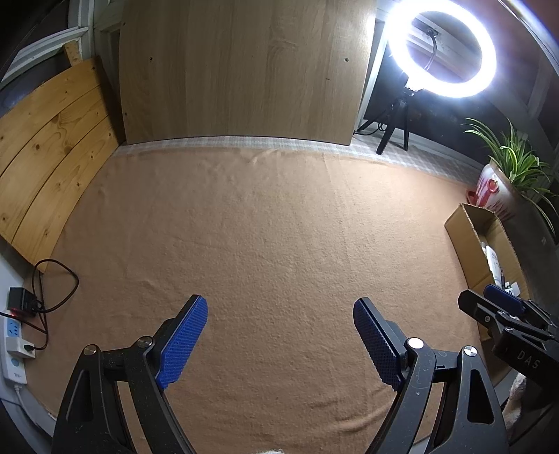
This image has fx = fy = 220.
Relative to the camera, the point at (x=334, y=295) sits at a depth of 24.8 centimeters.
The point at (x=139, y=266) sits 23.8 centimeters from the camera.
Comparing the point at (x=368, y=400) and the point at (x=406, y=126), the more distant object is the point at (x=406, y=126).
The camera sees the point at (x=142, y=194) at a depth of 31.1 centimeters.
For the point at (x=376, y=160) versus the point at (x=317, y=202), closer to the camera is the point at (x=317, y=202).
